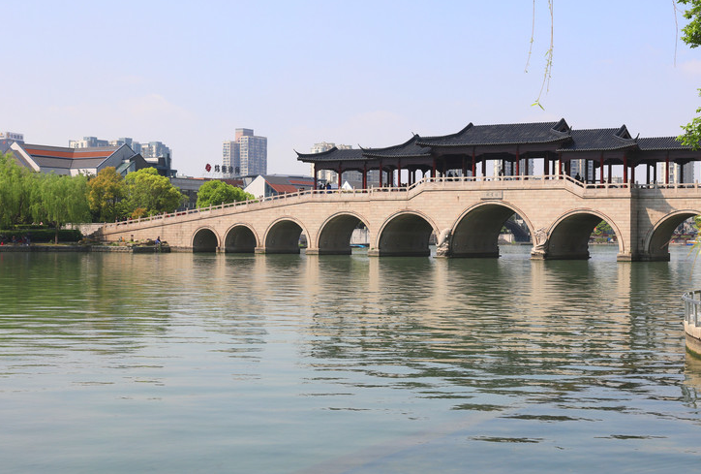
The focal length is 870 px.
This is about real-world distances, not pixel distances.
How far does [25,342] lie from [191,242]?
53625mm

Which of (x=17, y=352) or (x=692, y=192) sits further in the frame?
(x=692, y=192)

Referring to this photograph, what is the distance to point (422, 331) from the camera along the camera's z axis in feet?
62.5

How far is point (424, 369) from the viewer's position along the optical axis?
13952mm

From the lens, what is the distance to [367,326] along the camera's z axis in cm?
2028

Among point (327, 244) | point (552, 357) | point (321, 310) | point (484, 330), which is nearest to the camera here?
point (552, 357)

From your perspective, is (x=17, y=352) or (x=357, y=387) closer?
(x=357, y=387)

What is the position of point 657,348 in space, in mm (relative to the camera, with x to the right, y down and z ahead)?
(5852, 2123, 16180)

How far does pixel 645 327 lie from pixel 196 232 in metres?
54.6

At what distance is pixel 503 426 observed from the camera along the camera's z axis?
9.87m

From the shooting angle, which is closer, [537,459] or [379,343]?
[537,459]

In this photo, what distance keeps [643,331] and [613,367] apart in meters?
5.35

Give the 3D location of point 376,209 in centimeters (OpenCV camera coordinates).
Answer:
(184, -193, 6175)

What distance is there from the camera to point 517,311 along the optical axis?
77.4 ft

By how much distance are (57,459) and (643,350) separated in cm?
1108

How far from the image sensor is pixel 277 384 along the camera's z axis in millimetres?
12739

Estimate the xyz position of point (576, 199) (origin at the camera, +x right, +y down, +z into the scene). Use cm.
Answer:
(1403, -234, 5302)

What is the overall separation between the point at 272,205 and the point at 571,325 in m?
48.2

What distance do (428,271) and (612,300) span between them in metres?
17.7

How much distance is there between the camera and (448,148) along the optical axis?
200 ft

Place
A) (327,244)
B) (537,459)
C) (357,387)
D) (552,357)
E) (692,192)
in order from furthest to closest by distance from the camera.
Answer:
(327,244), (692,192), (552,357), (357,387), (537,459)

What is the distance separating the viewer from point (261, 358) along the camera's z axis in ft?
50.2

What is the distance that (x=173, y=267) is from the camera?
48066 mm
